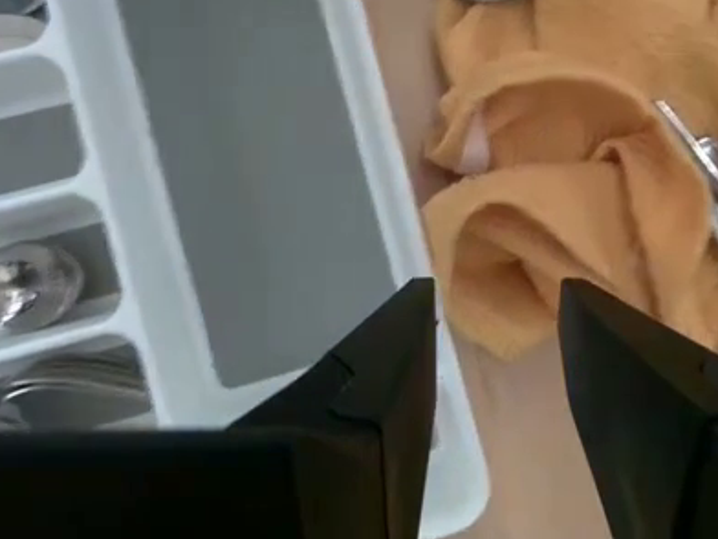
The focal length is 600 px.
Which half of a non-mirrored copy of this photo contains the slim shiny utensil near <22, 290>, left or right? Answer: Left.
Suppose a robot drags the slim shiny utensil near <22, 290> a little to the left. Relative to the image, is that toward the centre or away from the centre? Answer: Away from the centre.
